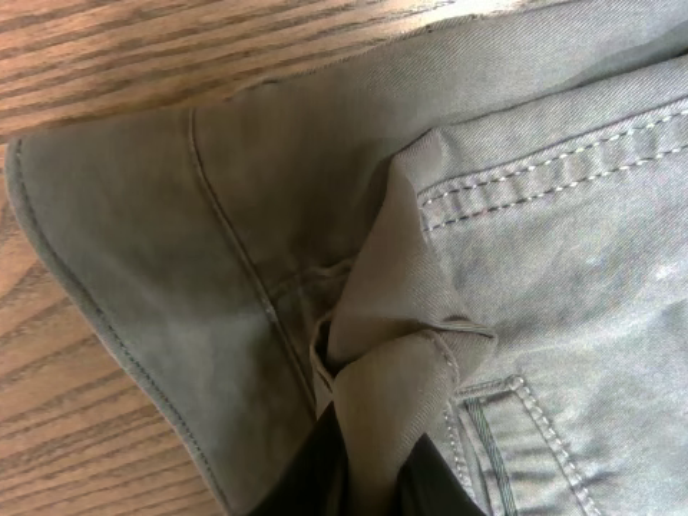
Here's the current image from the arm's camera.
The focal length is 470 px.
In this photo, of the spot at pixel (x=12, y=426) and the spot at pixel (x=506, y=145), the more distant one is the spot at pixel (x=12, y=426).
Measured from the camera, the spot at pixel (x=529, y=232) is 10.1cm away.
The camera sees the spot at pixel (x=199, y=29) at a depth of 10.4cm.
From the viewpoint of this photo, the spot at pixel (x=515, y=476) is 12.2cm away.
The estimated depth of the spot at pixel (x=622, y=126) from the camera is 9.7cm.
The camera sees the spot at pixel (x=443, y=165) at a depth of 9.8cm.
